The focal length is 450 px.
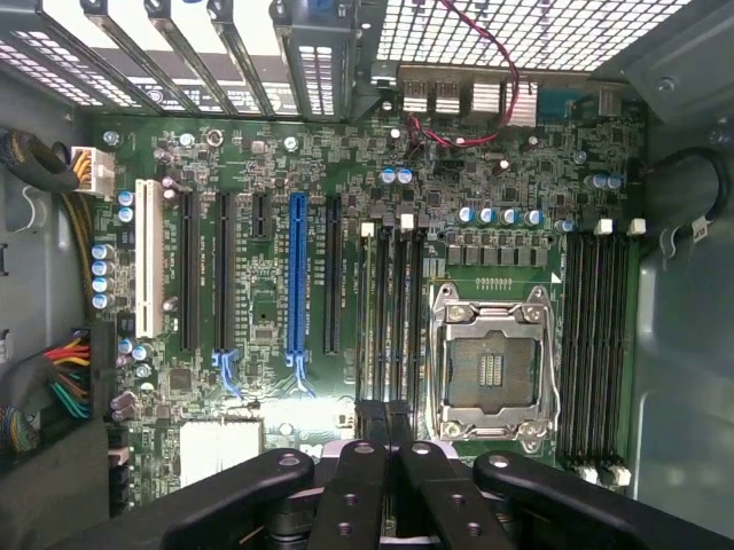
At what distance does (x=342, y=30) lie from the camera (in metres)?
0.151

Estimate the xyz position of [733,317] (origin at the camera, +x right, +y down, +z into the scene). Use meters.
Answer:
(0.174, 0.018, 0.211)

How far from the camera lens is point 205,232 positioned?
25.7 centimetres

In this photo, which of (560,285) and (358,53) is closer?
(358,53)

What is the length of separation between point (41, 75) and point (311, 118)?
0.125 m

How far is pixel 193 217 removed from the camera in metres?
0.252

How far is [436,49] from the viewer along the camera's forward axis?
208 millimetres

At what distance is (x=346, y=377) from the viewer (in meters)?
0.265

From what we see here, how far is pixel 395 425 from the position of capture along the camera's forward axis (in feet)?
0.438

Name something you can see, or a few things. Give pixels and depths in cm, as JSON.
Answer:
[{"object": "socket", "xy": [493, 366], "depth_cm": 26.8}]

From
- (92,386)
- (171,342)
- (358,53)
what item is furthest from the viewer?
(171,342)

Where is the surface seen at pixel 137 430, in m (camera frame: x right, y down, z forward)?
(-0.133, 0.087, 0.261)

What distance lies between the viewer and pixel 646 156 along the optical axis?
0.268m

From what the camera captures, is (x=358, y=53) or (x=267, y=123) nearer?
(x=358, y=53)

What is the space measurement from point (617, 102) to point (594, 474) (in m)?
0.211

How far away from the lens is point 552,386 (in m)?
0.271

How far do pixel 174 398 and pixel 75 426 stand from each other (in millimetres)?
53

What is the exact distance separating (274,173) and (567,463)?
0.798ft
